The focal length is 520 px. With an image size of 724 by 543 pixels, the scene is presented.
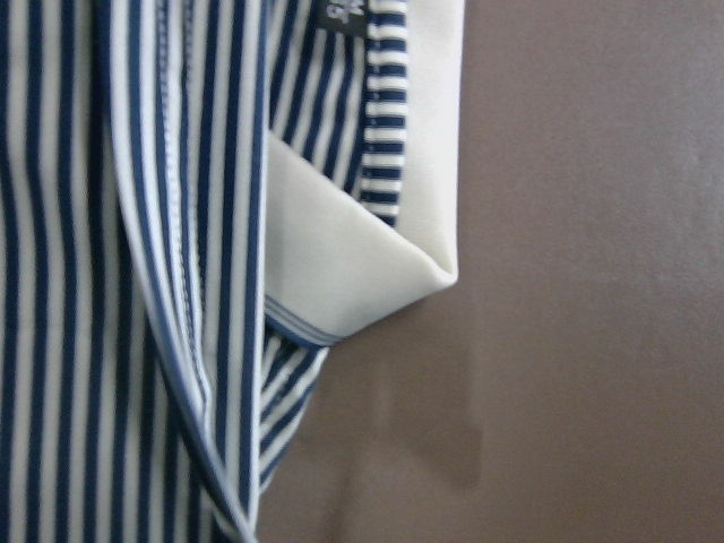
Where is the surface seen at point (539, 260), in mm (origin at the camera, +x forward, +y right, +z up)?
(172, 58, 3)

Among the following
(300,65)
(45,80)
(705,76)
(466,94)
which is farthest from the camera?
(705,76)

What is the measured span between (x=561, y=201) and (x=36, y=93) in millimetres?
150

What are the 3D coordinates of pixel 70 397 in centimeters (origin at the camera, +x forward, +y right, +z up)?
(12.3, -6.9, -3.0)

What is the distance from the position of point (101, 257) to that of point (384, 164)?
0.240ft

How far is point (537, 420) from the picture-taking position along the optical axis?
0.177 m

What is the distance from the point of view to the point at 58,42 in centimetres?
11.3

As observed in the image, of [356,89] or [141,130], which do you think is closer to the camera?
[141,130]

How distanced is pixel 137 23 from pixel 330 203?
59 millimetres

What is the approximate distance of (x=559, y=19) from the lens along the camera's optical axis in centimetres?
16.7

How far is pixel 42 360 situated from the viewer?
122mm

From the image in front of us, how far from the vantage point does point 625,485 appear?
7.55 inches

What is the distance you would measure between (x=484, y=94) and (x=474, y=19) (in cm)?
2.2

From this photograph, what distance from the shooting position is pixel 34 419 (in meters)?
0.122

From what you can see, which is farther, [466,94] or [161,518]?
[466,94]

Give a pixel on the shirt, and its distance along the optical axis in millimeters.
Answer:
(147,283), 116 millimeters

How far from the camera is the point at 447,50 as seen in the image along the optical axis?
147 millimetres

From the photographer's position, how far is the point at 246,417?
13.1 cm
